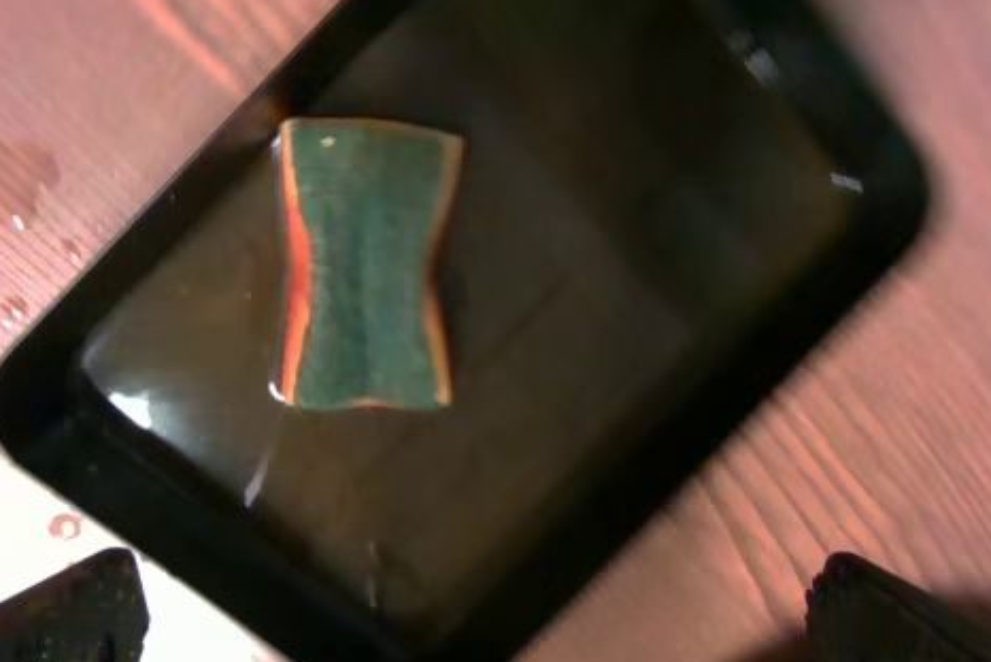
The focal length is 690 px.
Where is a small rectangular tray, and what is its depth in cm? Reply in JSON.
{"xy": [726, 365], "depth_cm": 27.2}
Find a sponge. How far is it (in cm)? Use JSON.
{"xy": [366, 265], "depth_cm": 21.7}
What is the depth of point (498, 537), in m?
0.271
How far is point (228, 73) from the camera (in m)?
0.223
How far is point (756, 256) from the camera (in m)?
0.266
